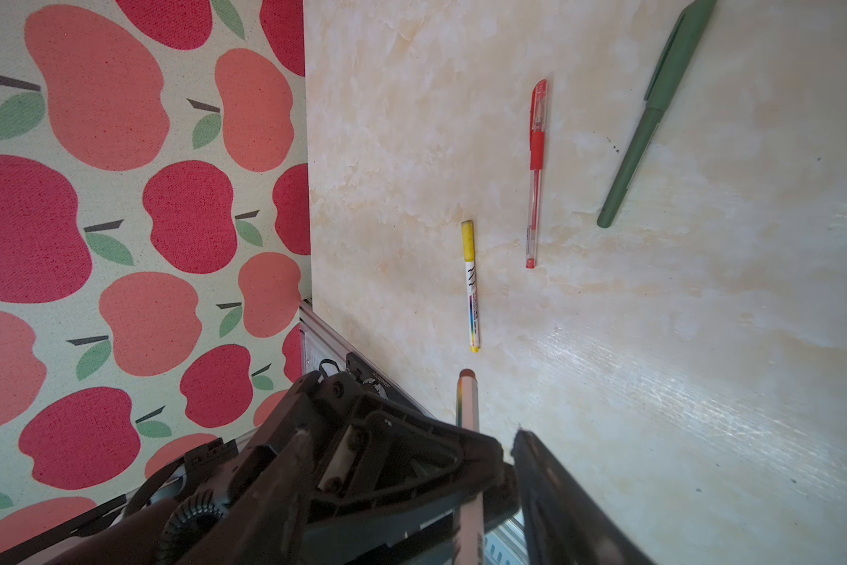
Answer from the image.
gripper lateral delta to the yellow-ended white pen at pixel column 466, row 224: Right by 5.8 centimetres
the dark green pen at pixel column 685, row 36 forward separation from the fingertips along the gripper's axis: 17.7 centimetres
L/R offset from the jaws to the dark green pen at pixel column 685, row 36: Right by 17.1 centimetres
the dark green pen at pixel column 685, row 36 offset above or below gripper aim (wrist camera): Up by 12.3 centimetres
